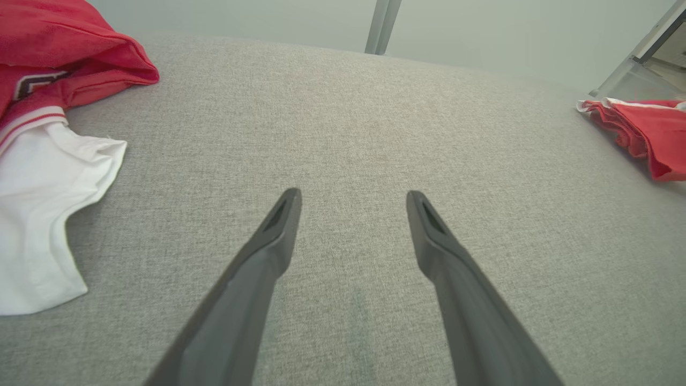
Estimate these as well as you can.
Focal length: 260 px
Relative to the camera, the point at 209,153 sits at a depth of 0.187 m.
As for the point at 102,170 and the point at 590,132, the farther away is the point at 590,132.
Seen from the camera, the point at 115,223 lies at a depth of 0.144 m.
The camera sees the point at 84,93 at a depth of 0.188 m.
